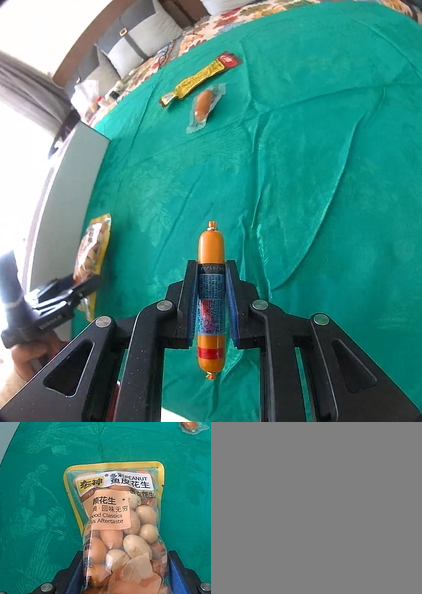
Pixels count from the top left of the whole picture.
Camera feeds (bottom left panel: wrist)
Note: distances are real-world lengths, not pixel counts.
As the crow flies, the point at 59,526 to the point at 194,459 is 21.2 cm.
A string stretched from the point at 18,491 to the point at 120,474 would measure 11.4 cm.
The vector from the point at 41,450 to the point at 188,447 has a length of 22.1 cm.
